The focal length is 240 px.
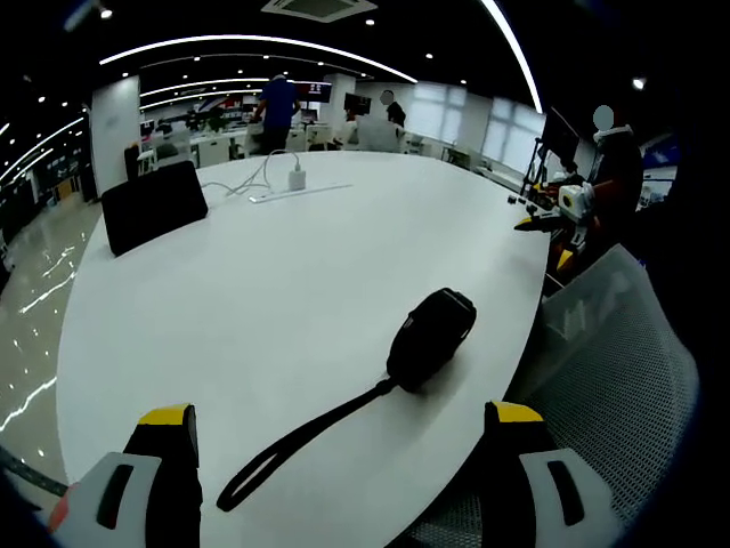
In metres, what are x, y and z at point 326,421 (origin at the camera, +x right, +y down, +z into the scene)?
(-0.022, 0.112, 0.180)

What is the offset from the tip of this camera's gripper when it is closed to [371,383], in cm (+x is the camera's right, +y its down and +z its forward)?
(1.3, 3.0, 9.8)

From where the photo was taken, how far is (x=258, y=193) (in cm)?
56.8

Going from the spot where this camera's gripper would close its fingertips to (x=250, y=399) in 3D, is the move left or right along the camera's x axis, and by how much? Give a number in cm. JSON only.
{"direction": "left", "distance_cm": 9.4}

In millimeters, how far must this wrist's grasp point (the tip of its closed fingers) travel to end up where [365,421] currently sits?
88

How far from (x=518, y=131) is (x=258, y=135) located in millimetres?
5020

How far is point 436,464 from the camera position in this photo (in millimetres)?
155

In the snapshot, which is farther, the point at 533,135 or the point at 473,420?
the point at 533,135

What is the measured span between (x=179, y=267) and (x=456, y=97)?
6.284m

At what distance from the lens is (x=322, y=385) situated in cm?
20.6

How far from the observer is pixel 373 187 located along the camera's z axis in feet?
2.256

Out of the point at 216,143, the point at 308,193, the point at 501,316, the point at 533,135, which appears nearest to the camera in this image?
the point at 501,316

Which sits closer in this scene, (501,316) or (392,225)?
(501,316)

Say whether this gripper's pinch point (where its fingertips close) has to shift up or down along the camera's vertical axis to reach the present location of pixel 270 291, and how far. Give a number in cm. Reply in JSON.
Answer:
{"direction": "up", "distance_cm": 5.4}

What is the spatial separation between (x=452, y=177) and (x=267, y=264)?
112.4cm

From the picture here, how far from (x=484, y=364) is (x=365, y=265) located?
215mm

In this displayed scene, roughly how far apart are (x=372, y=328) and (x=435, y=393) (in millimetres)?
99

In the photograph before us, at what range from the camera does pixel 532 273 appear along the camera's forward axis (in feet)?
1.399

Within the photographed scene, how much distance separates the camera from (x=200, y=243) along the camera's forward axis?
1.179 feet

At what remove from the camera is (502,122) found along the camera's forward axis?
11.862ft

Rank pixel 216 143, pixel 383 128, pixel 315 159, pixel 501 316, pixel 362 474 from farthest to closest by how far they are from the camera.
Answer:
pixel 216 143
pixel 383 128
pixel 315 159
pixel 501 316
pixel 362 474

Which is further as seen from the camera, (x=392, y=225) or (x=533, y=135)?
(x=533, y=135)

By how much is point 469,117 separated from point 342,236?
19.274 ft

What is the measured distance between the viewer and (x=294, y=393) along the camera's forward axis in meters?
0.196

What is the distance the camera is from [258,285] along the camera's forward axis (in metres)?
0.296

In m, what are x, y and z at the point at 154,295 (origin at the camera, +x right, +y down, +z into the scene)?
(-0.275, 0.010, 0.253)

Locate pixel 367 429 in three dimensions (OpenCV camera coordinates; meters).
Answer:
(0.012, 0.118, 0.178)
